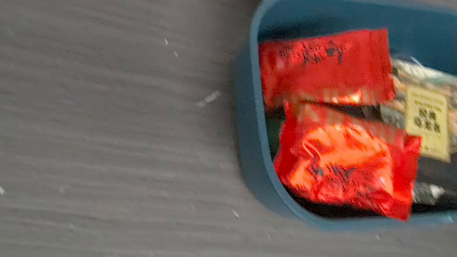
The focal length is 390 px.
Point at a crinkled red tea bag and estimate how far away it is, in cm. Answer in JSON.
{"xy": [346, 160], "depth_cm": 25.8}
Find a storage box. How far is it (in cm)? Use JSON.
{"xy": [436, 35], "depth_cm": 36.6}
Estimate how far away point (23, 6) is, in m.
0.299
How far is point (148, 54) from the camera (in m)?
0.317
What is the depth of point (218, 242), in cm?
28.7
